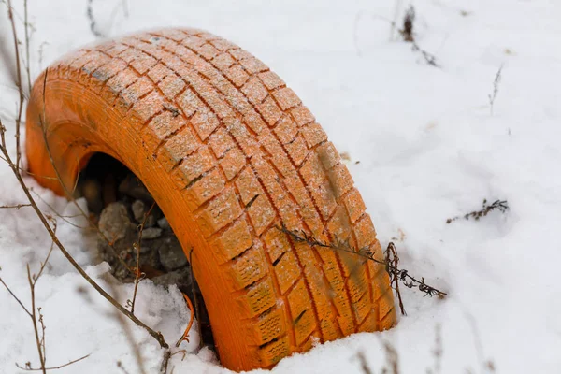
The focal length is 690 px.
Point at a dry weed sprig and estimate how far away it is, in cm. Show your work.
Position in the image: (366, 256)
Opposite edges: (277, 226), (447, 294)
Apparent span = sqrt((447 - 277)^2 + (294 - 226)^2) = 183 px
Real span: about 25.0 cm
Distance from the camera = focal length * real span / apparent span = 690 * 25.0 / 183 = 94.3 cm
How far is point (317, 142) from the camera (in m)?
0.93
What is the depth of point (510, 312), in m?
0.93
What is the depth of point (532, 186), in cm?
107.8
